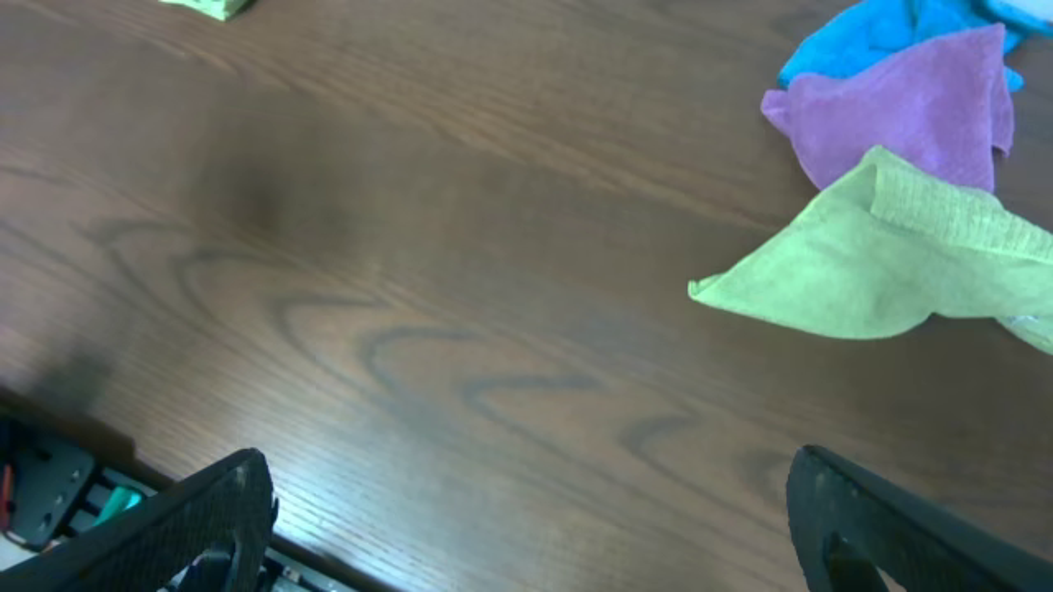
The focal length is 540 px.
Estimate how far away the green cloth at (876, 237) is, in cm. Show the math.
True size ≈ 16.7 cm
Endpoints: (869, 338), (883, 148)
Size in pixels = sqrt((883 - 869)^2 + (338 - 148)^2) = 191 px
Depth = focal length * true size / size in pixels = 540 * 16.7 / 191 = 47.2 cm
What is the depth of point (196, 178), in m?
0.537
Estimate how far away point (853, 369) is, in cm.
43.5
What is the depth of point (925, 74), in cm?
45.7
